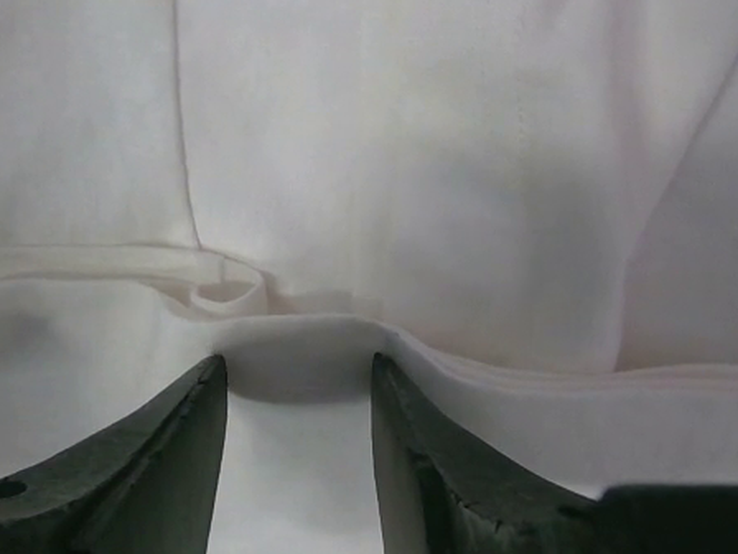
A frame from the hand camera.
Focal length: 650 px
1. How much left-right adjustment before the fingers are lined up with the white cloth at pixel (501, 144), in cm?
Right 4.0 centimeters.
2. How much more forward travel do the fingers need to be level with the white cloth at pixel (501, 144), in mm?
Roughly 21 millimeters.
